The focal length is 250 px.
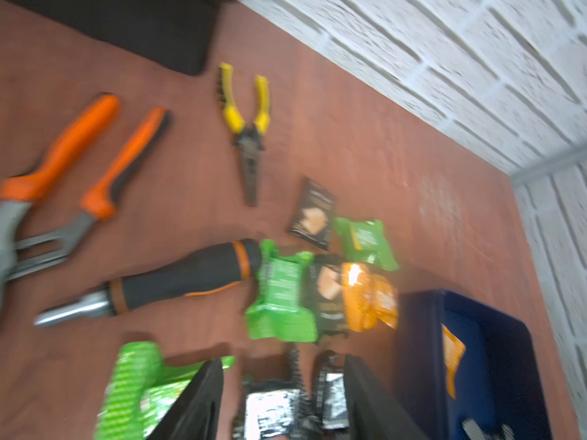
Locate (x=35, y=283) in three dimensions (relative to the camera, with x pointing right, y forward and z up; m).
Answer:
(-0.178, 0.163, -0.041)

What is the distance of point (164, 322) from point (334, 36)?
457mm

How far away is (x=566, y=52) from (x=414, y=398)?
0.555 m

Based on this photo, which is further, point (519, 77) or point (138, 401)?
point (519, 77)

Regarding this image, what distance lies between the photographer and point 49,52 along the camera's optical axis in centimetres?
21.4

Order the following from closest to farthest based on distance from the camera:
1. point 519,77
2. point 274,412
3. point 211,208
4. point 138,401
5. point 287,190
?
point 138,401, point 274,412, point 211,208, point 287,190, point 519,77

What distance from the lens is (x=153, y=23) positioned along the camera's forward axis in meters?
0.218

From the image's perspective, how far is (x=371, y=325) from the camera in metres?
0.270

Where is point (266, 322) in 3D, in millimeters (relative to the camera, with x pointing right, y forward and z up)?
(-24, 210, -84)

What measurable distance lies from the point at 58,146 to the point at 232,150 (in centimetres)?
14.3

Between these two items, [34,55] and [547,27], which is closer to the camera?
[34,55]

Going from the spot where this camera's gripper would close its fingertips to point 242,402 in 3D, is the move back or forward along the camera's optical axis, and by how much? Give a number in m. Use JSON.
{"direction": "forward", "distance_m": 0.097}

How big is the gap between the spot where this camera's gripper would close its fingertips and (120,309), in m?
0.137

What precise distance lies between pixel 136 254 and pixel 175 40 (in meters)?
0.189

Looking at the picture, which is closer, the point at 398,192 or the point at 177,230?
the point at 177,230

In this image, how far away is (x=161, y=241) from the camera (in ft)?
0.684

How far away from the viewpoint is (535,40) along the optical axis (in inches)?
16.00

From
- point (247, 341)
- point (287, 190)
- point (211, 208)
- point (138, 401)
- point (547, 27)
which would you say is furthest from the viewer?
point (547, 27)

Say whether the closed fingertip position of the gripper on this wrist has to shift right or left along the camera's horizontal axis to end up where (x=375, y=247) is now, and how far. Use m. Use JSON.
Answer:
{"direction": "right", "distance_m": 0.103}

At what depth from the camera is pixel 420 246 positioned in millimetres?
378

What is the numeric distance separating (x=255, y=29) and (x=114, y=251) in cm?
33.3

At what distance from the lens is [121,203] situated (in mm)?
203

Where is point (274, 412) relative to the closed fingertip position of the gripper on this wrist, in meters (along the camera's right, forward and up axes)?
(-0.012, 0.095, -0.088)

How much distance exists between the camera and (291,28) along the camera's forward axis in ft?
1.341

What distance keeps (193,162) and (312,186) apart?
13.2 centimetres

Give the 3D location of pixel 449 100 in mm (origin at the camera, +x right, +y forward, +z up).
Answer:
(308, 503, 222)

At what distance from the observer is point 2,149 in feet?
0.582
